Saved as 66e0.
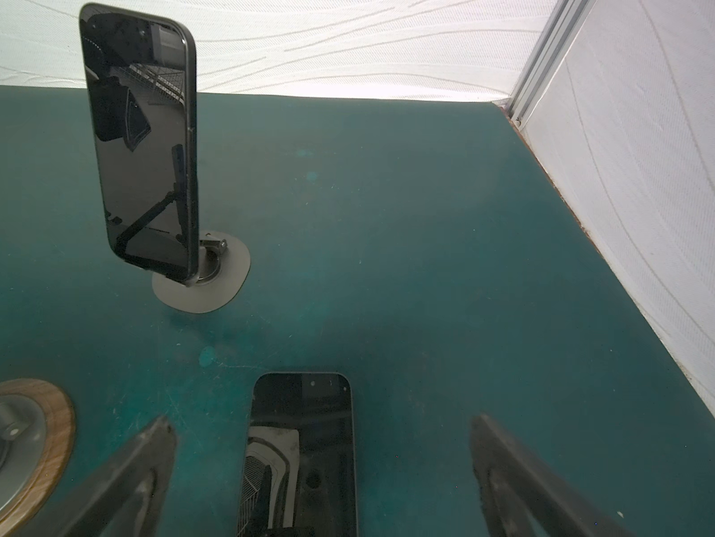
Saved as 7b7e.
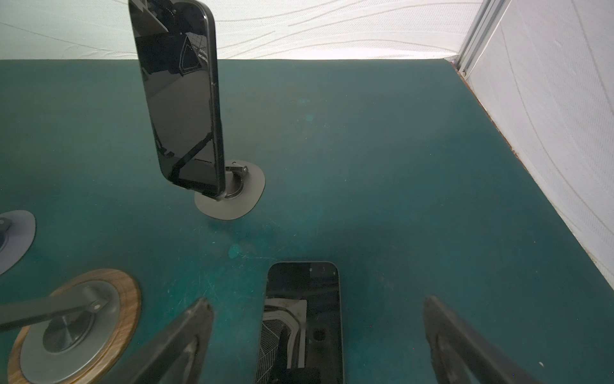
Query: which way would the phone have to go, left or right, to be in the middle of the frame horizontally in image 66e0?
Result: right
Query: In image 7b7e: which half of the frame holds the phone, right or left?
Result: left
